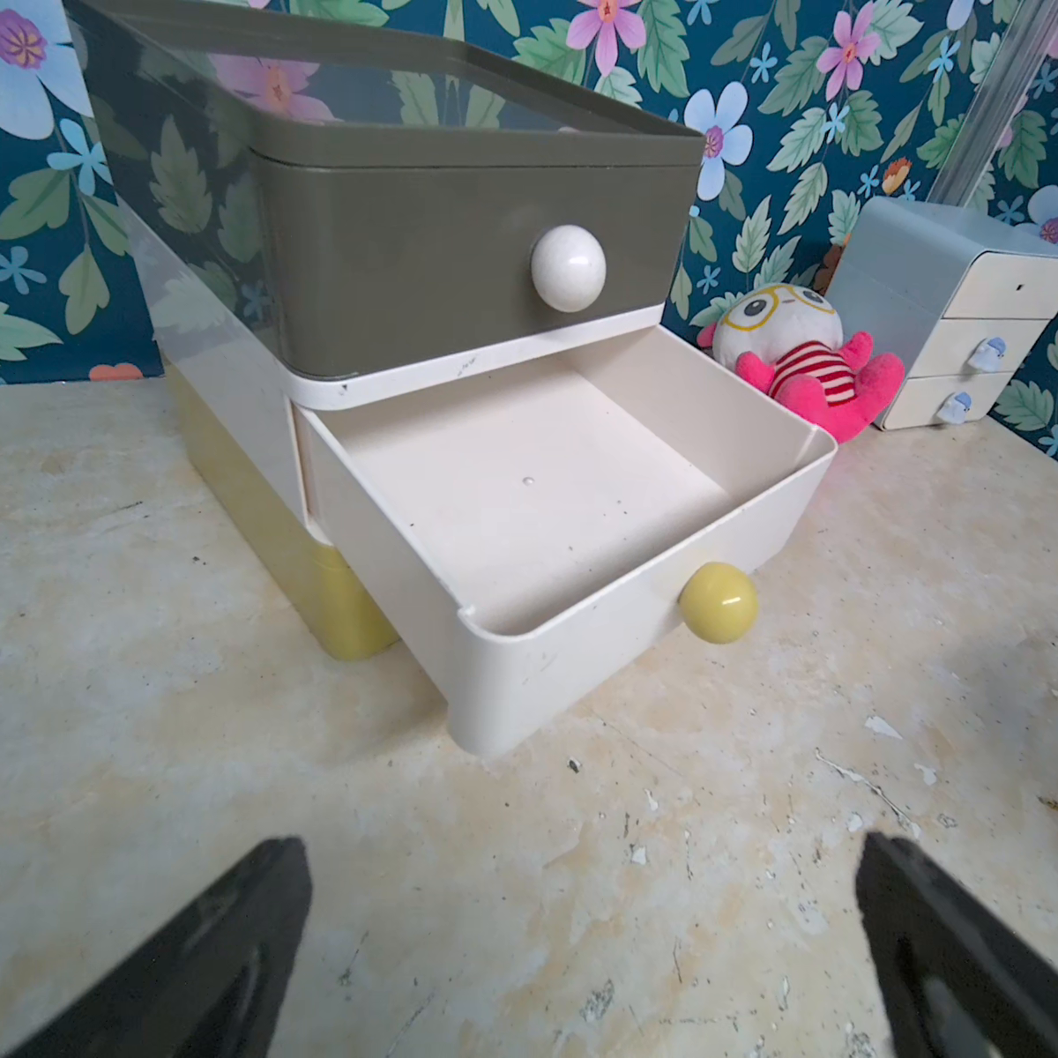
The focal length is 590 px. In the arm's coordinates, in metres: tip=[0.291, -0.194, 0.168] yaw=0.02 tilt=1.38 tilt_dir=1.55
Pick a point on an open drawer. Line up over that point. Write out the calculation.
Open drawer: pixel (554, 477)
Where the gripper would land: below the picture
Offset right in the picture ≈ -0.009 m
Offset up in the picture ≈ 0.207 m
Picture right, in the arm's axes = (cos(yaw), sin(yaw)) = (cos(0.02), sin(0.02)) = (1.000, 0.020)
Picture up, in the arm's axes = (-sin(yaw), cos(yaw)) = (-0.020, 1.000)
Move = offset right * picture right + offset up * picture up = -0.009 * (1.000, 0.020) + 0.207 * (-0.020, 1.000) = (-0.013, 0.207) m
New position = tip + move = (0.291, -0.194) + (-0.013, 0.207) = (0.278, 0.013) m
Length of the move = sqrt((-0.013)^2 + 0.207^2) = 0.207 m
Lined up before moving (within 0.02 m)? 0.207 >= 0.02, so no
